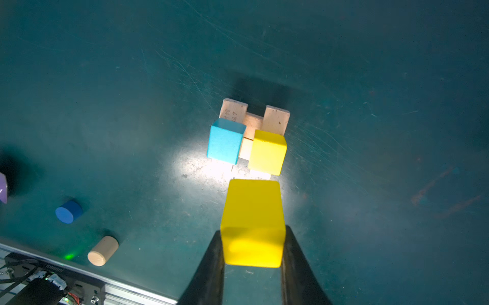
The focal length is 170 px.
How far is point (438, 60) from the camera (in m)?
0.168
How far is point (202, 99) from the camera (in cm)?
20.6
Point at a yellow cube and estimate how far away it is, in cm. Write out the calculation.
Location: (252, 223)
Opposite edges: (221, 221), (284, 225)
Size in the image = √((284 - 221)² + (225 - 221)²) = 63 px
Physical size ≈ 2.9 cm
Distance from the camera = focal length × physical size / size in the image = 170 × 2.9 / 63 = 7.8 cm
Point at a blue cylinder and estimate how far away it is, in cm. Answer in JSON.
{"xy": [68, 212], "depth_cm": 26.8}
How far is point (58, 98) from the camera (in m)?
0.227
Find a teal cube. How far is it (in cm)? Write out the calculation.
Location: (226, 130)
Opposite edges: (209, 136), (241, 144)
Size in the image = √((241 - 209)² + (144 - 136)²) = 33 px
Physical size ≈ 2.9 cm
Distance from the camera = focal length × physical size / size in the image = 170 × 2.9 / 33 = 14.9 cm
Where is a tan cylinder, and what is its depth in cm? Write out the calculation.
Location: (102, 251)
Opposite edges: (96, 245), (110, 257)
Size in the image = √((110 - 96)² + (257 - 245)²) = 18 px
Physical size ≈ 2.9 cm
Distance from the camera = focal length × physical size / size in the image = 170 × 2.9 / 18 = 27.4 cm
